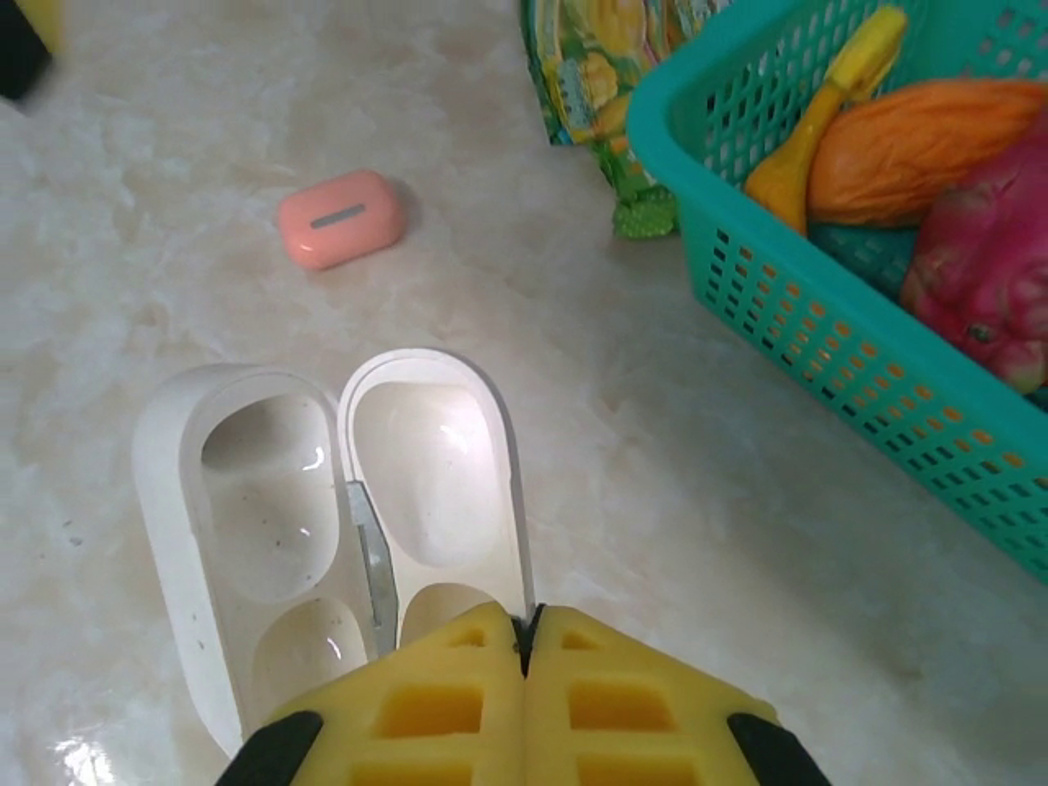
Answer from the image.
1. Which way does the white charging case at column 325, row 531 travel if it's shoved outward, away from the photo's middle, left or right?
left
2. With columns numbered from the left edge, is the column shift that would bring the small pink case at column 347, row 216 to the centre positive or negative?
positive
